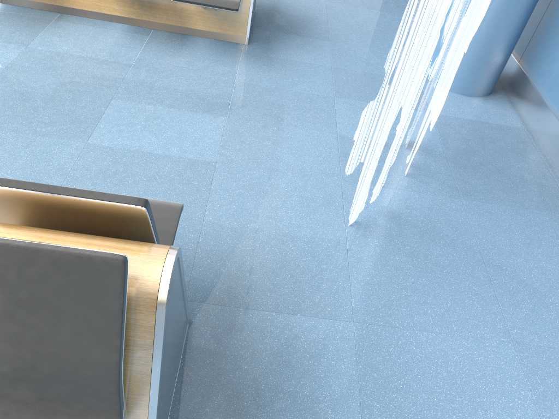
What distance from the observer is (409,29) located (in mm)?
1791

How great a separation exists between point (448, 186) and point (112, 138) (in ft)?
6.67

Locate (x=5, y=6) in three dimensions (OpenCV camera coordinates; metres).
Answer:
(-2.16, -1.59, 3.81)

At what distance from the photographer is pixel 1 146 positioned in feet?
8.55

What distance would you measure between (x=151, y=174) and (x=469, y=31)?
1.77 meters

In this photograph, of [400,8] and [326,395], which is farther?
[400,8]

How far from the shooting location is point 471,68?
12.4ft

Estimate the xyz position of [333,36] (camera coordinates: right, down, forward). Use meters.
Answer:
(0.49, -1.58, 4.40)

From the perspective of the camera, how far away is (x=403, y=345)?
2.08 metres

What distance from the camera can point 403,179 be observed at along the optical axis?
9.72ft

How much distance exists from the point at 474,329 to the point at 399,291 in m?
0.37

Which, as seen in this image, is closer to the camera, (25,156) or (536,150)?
(25,156)

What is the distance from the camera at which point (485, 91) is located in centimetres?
394

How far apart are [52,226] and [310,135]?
204cm

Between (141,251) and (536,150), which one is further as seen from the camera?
(536,150)

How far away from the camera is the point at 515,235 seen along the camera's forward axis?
8.98ft

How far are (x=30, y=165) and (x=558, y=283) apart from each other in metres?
2.82

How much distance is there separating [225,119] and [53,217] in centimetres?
195

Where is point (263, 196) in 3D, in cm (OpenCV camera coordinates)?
(-9, -7, 264)

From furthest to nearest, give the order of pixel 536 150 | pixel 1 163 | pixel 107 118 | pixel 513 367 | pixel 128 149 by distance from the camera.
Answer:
pixel 536 150 → pixel 107 118 → pixel 128 149 → pixel 1 163 → pixel 513 367

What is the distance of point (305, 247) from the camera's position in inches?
94.8

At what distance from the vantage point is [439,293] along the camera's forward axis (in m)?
2.33

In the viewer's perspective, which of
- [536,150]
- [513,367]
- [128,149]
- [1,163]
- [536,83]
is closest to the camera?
[513,367]
